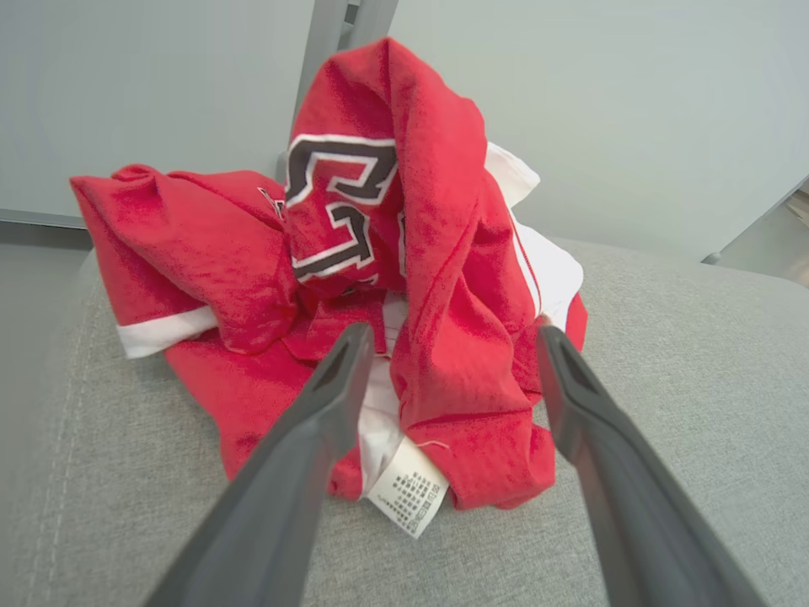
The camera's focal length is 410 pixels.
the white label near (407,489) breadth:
2.5 centimetres
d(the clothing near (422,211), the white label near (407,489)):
10.4 centimetres
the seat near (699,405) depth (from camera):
31.8 centimetres
